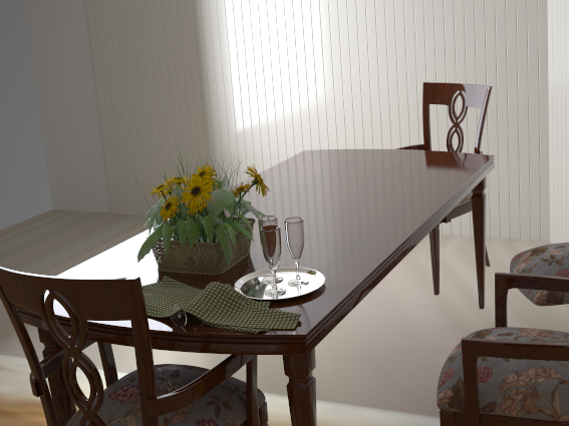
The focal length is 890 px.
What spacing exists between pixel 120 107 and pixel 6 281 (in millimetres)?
3851

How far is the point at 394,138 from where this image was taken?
468 centimetres

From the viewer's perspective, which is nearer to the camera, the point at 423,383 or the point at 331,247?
the point at 331,247

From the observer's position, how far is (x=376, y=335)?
11.6 ft

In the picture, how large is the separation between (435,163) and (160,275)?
1.23 metres

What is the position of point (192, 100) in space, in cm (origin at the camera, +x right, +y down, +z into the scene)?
(-53, -65, 518)

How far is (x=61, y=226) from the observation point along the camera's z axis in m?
5.49

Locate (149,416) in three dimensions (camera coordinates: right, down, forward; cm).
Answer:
(-25, 38, 169)

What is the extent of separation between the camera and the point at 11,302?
1714 millimetres

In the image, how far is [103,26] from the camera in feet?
17.4

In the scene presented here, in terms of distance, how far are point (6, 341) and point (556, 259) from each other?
238 centimetres

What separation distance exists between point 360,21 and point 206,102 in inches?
42.5

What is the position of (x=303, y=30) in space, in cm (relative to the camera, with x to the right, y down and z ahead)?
(10, -99, 475)

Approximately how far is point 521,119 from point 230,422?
2.93 meters

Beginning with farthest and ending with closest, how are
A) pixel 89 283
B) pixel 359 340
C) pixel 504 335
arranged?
pixel 359 340 → pixel 504 335 → pixel 89 283

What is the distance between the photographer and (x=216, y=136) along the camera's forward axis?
5177 mm

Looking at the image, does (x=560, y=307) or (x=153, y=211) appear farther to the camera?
(x=560, y=307)

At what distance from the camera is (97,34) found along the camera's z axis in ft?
17.5

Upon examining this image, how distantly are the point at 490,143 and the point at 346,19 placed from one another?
100 centimetres

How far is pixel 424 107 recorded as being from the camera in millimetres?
3625

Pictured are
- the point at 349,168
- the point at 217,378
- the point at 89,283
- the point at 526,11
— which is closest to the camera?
the point at 89,283

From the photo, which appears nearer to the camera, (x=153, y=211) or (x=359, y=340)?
(x=153, y=211)

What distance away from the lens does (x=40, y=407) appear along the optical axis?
10.6ft
